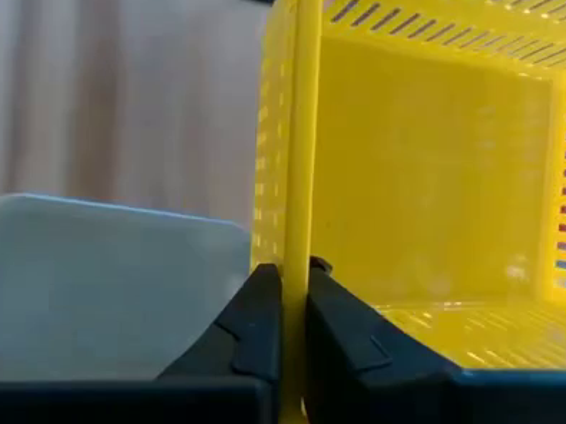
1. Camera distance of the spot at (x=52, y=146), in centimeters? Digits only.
35.5
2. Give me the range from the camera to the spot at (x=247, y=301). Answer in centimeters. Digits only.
8.3
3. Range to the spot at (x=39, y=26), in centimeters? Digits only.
35.1
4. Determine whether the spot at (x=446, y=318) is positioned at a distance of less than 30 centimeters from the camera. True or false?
true
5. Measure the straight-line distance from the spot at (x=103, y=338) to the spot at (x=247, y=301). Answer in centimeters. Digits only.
33.6
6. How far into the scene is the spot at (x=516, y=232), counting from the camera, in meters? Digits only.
0.240
